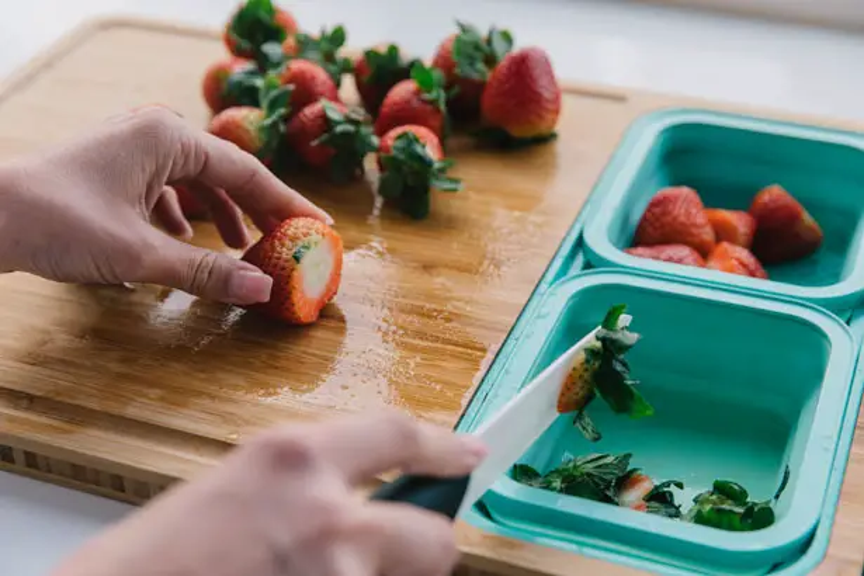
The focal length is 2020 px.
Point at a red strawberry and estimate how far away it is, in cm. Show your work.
Pixel: (298, 269)
Edges: (292, 323), (304, 218)
Apparent size = sqrt((304 - 292)**2 + (323 - 218)**2) = 106 px
Real size ~ 4.4 cm
Depth = focal length * real size / apparent size = 2020 * 4.4 / 106 = 83.8 cm
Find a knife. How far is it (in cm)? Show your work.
Pixel: (498, 441)
Edges: (419, 506), (630, 321)
Apparent size = sqrt((630 - 419)**2 + (506 - 321)**2) = 281 px
Real size ~ 10.1 cm
Depth = focal length * real size / apparent size = 2020 * 10.1 / 281 = 72.6 cm
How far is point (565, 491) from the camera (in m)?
0.765
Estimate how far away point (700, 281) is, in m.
0.861
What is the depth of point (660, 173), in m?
0.994
